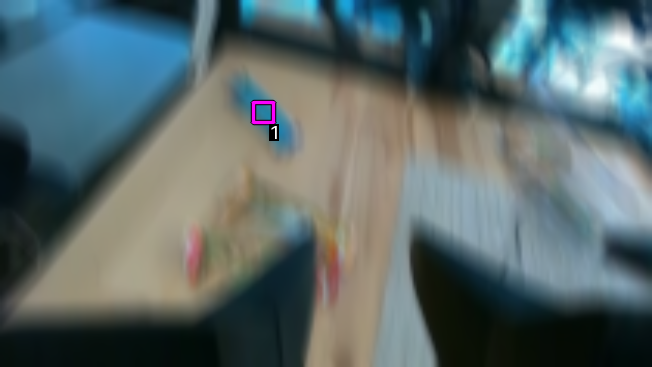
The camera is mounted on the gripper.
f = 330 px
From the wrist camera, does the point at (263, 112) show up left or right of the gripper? That's left.
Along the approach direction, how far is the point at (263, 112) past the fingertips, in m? The point at (263, 112) is 0.323 metres ahead.
